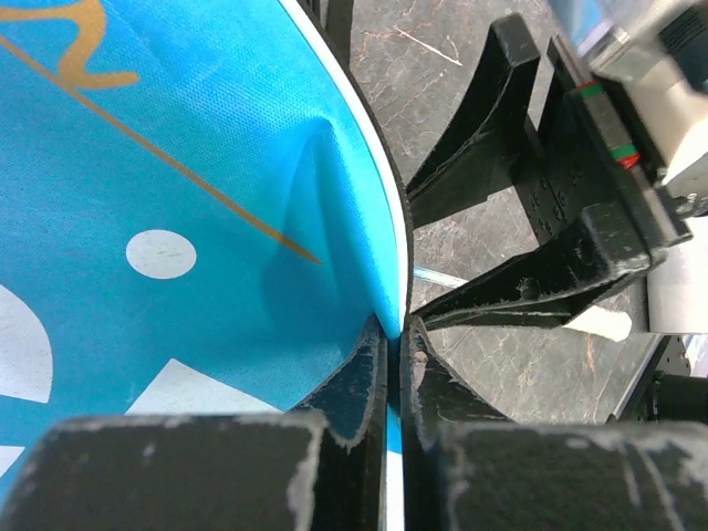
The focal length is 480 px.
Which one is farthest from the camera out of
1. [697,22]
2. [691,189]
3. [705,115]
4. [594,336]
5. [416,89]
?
[594,336]

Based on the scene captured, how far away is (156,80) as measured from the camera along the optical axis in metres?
0.149

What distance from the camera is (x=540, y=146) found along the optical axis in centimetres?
19.0

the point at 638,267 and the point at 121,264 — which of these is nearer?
the point at 638,267

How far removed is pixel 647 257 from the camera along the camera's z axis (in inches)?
5.02

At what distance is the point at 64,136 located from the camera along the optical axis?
164mm

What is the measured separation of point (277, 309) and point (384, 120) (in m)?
0.203

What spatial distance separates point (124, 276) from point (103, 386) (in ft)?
0.142

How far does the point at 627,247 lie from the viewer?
0.424ft

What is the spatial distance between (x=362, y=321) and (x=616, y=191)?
0.085m

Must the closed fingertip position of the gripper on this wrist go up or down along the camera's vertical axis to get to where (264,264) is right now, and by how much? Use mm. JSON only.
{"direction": "up", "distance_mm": 19}

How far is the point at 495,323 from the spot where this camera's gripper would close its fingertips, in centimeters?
9.0

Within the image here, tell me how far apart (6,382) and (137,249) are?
0.227 ft

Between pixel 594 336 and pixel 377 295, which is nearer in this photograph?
pixel 377 295

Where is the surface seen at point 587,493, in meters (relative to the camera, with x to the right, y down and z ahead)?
(0.015, 0.015, 0.029)

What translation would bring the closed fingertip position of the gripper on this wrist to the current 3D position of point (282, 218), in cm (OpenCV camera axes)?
(-3.6, -3.4, 0.6)

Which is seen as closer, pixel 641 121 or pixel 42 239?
pixel 641 121

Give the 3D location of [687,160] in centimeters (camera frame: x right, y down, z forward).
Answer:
(10.1, -3.2, 13.5)

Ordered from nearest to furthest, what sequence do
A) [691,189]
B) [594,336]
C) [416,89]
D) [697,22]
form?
[697,22], [691,189], [416,89], [594,336]

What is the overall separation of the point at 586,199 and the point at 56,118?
176mm

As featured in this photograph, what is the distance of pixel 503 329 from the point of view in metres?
0.379

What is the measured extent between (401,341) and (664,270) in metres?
0.472

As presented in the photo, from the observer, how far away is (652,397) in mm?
491

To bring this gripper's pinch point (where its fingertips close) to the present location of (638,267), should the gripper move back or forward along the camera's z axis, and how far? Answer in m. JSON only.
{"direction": "back", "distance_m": 0.020}

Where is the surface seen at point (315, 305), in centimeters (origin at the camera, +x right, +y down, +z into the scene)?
(-1.2, 1.3, 15.5)

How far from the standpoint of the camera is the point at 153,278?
0.180 metres

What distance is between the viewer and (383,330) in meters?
0.125
